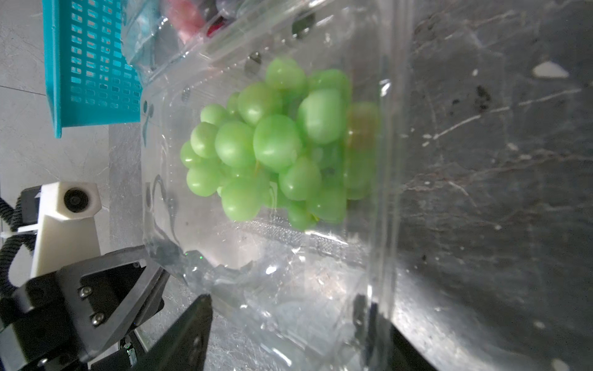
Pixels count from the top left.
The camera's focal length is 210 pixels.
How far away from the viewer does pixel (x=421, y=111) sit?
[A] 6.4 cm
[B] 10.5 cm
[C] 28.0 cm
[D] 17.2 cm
B

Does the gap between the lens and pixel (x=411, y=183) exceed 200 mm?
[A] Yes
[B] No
B

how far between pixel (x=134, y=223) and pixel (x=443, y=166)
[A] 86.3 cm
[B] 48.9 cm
B

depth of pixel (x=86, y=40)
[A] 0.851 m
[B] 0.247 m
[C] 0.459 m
B

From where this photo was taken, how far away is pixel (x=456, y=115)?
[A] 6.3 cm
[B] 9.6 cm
B

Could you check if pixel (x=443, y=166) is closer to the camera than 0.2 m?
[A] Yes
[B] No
A

